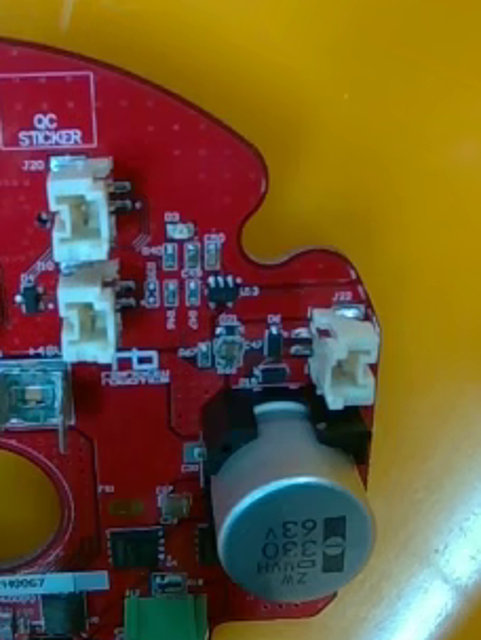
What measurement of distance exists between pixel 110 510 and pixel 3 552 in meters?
0.015

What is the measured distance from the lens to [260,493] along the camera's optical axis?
87 mm

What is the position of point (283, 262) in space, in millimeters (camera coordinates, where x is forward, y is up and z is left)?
(93, 6, -5)

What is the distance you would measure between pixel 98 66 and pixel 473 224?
4.8cm

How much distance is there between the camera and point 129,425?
97mm

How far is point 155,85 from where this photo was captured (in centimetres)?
8.4

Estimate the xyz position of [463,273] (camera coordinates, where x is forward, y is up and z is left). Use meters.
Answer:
(0.102, 0.006, -0.027)

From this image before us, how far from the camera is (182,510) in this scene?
0.103m

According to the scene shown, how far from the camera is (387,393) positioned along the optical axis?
10.6 cm

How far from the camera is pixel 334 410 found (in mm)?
96

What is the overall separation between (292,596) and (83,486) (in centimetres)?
2.8

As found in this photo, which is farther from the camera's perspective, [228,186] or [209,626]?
[209,626]

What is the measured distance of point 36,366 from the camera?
92 millimetres

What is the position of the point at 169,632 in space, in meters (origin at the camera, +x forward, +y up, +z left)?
(0.104, -0.039, 0.009)

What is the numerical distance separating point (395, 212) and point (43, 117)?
0.043 meters

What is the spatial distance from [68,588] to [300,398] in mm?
39

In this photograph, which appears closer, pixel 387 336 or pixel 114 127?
pixel 114 127

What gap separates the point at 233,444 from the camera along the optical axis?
9.3 cm

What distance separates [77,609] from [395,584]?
0.140 feet

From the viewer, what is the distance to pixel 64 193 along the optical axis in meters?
0.081

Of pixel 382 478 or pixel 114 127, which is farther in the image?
pixel 382 478
